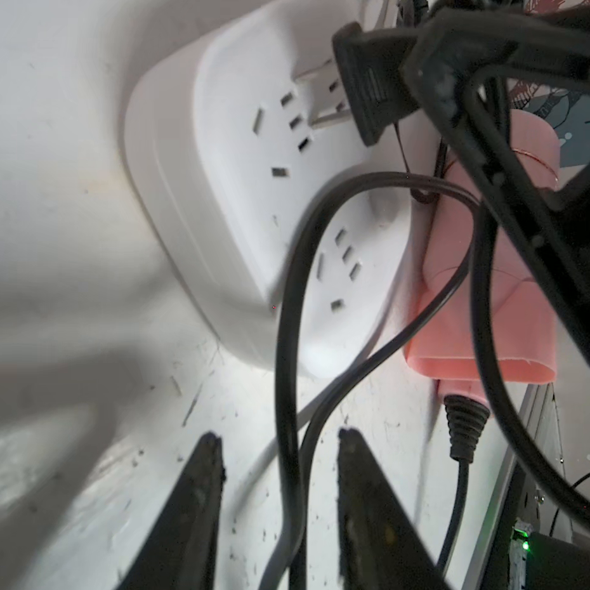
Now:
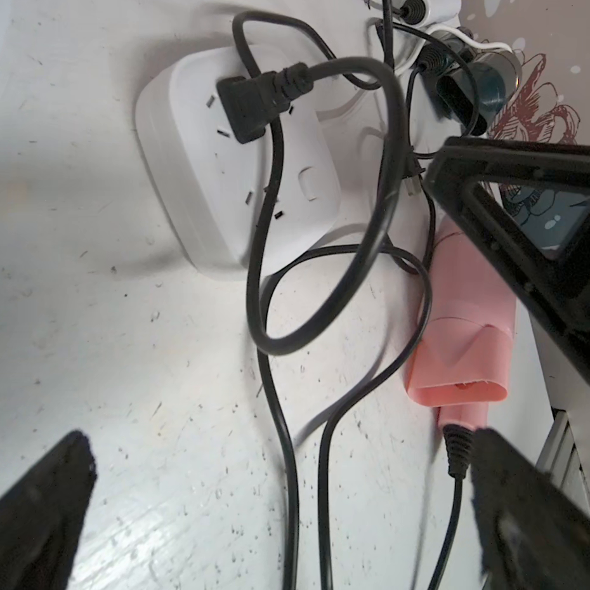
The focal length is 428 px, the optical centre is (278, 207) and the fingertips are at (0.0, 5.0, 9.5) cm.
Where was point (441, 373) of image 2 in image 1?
[458, 344]
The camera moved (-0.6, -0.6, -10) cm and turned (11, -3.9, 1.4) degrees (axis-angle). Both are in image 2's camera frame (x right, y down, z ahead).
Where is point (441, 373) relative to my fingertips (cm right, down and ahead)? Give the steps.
Same point in image 1: (458, 344)
Lens distortion: small
Without the rotation = (458, 344) rotated by (-11, 3.9, -1.4) degrees = (516, 443)
Disparity in x = 516 − 441 = 75 px
Pixels from centre = 516 − 278 = 238 px
Depth = (focal length × move right − pixels from centre × move ahead) / disparity = (428 × (-0.6) − 238 × (-10)) / 75 = (-256.8 − (-2380)) / 75 = 2123.2 / 75 = 28.3 cm
Right of the camera ≈ 10.8 cm
Down from the camera ≈ 10.3 cm
Offset = (right, down, depth) − fingertips = (10.8, 10.3, 28.3) − (0.0, 5.0, 9.5) = (10.8, 5.3, 18.8) cm
Between the fingers? no
